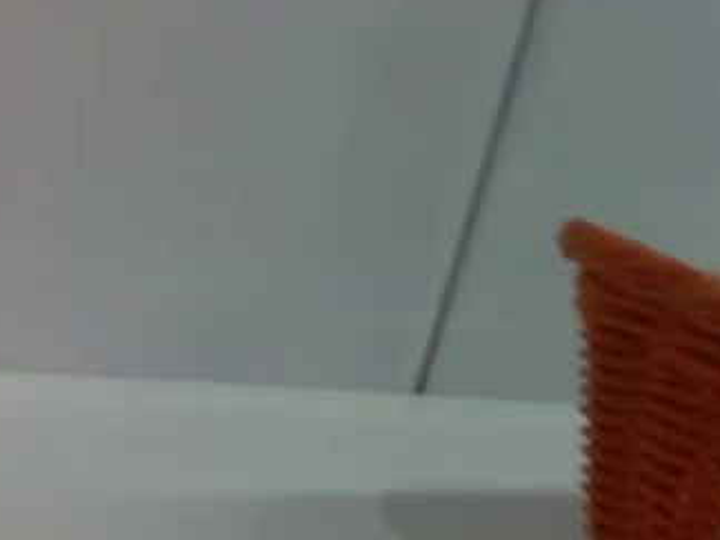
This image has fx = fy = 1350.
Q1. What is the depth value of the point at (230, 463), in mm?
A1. 487 mm.

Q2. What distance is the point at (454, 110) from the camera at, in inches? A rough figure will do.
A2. The depth is 22 in.

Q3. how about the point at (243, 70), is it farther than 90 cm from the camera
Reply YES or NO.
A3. NO

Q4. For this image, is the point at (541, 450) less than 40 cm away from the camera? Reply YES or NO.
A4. NO

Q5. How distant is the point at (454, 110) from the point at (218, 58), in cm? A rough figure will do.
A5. Just about 10 cm.

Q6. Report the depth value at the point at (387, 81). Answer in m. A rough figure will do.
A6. 0.53 m from the camera.

